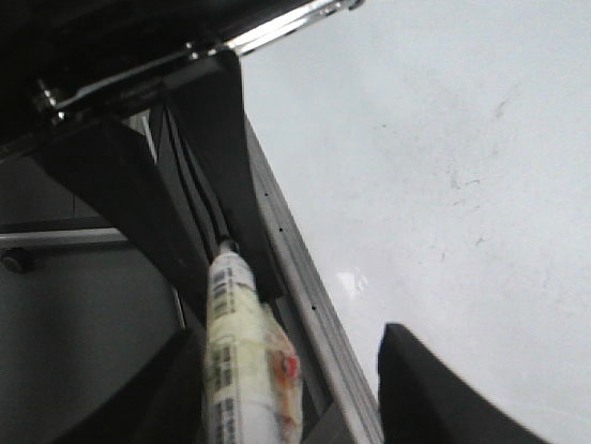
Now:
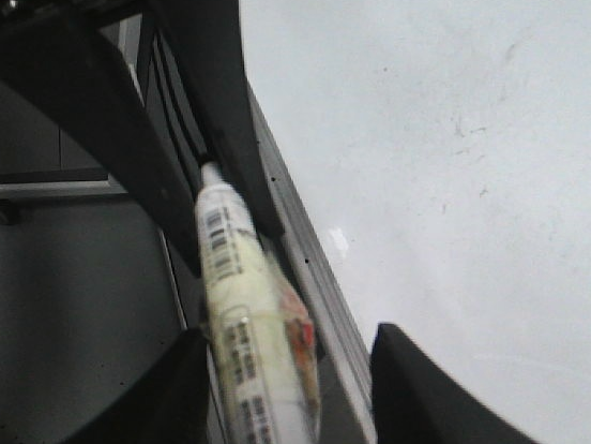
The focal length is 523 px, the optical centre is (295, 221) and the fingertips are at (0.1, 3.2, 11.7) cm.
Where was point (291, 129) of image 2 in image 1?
[297, 182]
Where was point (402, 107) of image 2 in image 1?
[400, 161]
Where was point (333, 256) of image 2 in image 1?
[339, 303]
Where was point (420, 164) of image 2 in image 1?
[419, 214]
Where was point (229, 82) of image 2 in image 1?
[235, 166]
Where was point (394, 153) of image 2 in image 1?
[394, 204]
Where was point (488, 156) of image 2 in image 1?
[483, 206]
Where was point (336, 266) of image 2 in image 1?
[342, 313]
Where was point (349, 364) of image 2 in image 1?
[356, 409]
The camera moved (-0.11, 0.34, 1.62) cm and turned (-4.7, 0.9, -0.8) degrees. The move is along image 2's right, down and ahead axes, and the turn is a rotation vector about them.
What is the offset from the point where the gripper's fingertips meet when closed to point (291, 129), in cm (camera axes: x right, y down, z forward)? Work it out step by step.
Same point in image 1: (297, 182)
Lens distortion: small
Without the rotation = (297, 182) rotated by (4.7, -0.9, 0.8) degrees = (290, 138)
Parallax in y = 138 - 129 = 9 px, too small to triangulate
Depth ≈ 33.7 cm
Right of the camera = (x - centre x) · depth / focal length = (291 - 295) · 33.7 / 523 = -0.3 cm
Down from the camera = (y - centre y) · depth / focal length = (129 - 221) · 33.7 / 523 = -5.9 cm
From the fingertips = (right, down, depth) - fingertips = (-0.3, -5.9, 33.7) - (0.1, 3.2, 11.7) = (-0.4, -9.1, 22.0) cm
Between the fingers? no
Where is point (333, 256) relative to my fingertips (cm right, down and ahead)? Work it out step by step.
Same point in image 1: (339, 303)
Lens distortion: small
Without the rotation = (339, 303) rotated by (4.7, -0.9, 0.8) degrees = (330, 260)
Parallax in y = 260 - 256 = 4 px, too small to triangulate
Depth ≈ 29.0 cm
Right of the camera = (x - centre x) · depth / focal length = (333 - 295) · 29.0 / 523 = 2.1 cm
Down from the camera = (y - centre y) · depth / focal length = (256 - 221) · 29.0 / 523 = 1.9 cm
From the fingertips = (right, down, depth) - fingertips = (2.1, 1.9, 29.0) - (0.1, 3.2, 11.7) = (2.0, -1.3, 17.3) cm
Between the fingers? no
